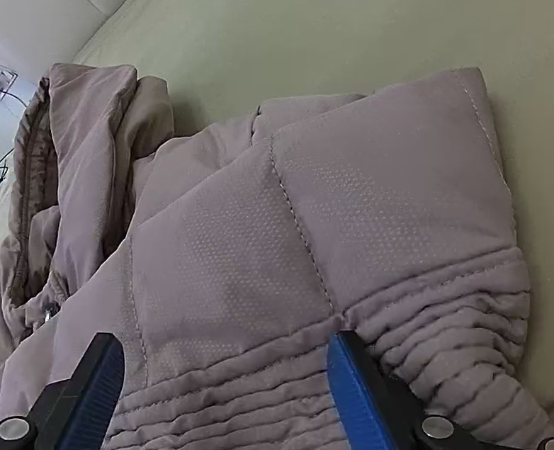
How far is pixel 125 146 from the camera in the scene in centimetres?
28.2

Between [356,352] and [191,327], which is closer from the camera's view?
[356,352]

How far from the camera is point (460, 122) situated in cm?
13.0

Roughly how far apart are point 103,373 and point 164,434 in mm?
38

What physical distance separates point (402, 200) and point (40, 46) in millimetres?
1966

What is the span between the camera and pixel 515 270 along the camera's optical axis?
0.106 meters

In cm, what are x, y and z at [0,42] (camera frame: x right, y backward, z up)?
(-118.4, -156.7, 83.1)

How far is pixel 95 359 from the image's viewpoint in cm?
9.8

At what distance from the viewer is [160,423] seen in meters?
0.124

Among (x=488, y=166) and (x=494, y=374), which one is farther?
(x=488, y=166)

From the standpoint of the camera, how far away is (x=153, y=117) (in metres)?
0.310

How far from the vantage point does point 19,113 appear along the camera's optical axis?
1.892 m

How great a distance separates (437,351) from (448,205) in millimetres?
40

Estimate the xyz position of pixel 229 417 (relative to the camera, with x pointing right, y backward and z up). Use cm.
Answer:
(-1.3, -11.8, -5.4)

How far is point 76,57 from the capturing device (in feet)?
5.240

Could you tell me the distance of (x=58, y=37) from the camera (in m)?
1.593

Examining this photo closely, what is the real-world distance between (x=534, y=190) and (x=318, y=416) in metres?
0.098

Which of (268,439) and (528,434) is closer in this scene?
(528,434)

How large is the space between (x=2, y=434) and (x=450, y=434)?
86 millimetres

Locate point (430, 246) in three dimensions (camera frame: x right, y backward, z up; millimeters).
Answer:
(40, -111, -5)
